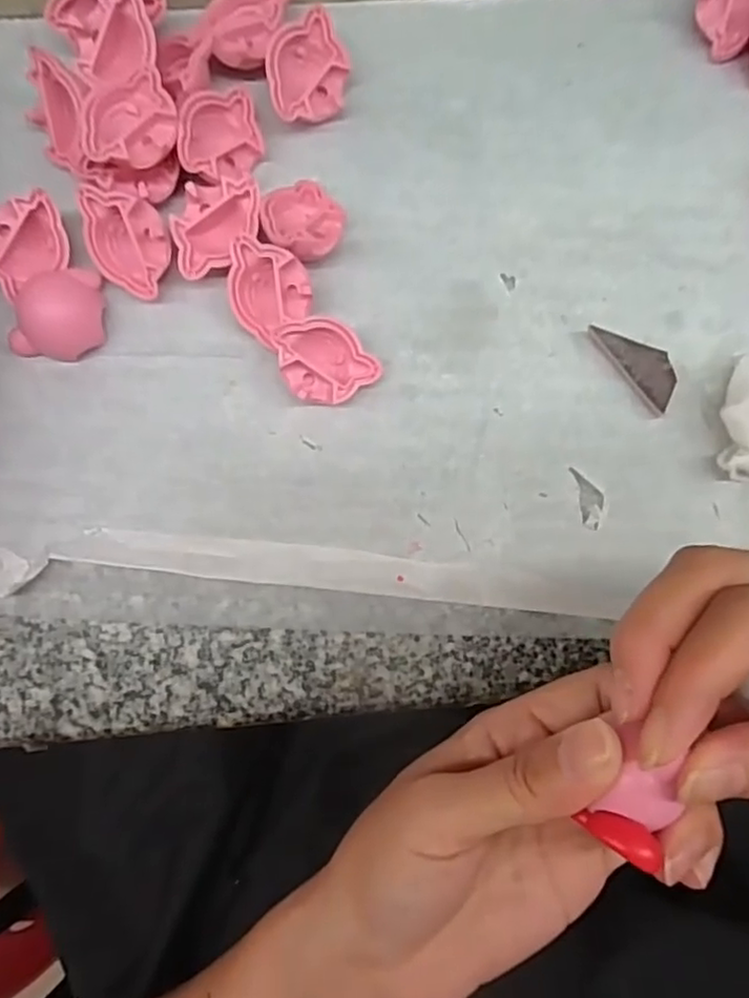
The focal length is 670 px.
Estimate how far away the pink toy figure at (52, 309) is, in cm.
23.1
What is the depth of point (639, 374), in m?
0.235
